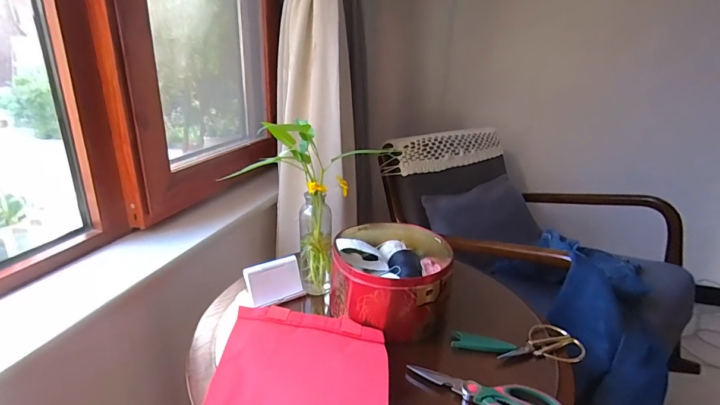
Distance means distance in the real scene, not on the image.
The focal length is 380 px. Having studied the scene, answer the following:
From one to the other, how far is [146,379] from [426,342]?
51.8 cm

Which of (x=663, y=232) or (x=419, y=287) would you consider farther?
(x=663, y=232)

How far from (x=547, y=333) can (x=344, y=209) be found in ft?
1.793

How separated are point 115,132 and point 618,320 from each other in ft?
3.363

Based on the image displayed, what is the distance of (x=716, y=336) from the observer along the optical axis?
152.0cm

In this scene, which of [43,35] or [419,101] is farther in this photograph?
[419,101]

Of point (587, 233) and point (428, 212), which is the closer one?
point (428, 212)

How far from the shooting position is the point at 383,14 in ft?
5.724

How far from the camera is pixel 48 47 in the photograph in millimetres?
621

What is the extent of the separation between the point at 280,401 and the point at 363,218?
2.452ft

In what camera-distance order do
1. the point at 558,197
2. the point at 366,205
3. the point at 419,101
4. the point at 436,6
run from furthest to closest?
the point at 419,101 → the point at 436,6 → the point at 558,197 → the point at 366,205

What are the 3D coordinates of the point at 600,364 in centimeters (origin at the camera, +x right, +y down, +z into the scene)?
(48.5, 32.6, 77.1)

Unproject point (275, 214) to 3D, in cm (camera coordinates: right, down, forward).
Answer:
(-22.3, 3.2, 101.6)

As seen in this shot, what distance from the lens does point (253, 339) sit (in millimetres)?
496

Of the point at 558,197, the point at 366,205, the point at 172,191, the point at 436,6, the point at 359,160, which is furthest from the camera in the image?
the point at 436,6

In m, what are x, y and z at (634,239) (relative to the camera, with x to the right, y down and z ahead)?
(0.977, 0.132, 1.362)

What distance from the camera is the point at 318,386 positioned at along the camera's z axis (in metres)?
0.460

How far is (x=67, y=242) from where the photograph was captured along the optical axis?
2.322 feet

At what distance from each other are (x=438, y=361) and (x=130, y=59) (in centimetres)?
74.2

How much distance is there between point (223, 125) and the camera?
1381mm

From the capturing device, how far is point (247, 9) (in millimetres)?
1109

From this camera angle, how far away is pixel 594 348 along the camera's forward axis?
78.1 cm

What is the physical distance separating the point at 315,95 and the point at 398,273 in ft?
1.589
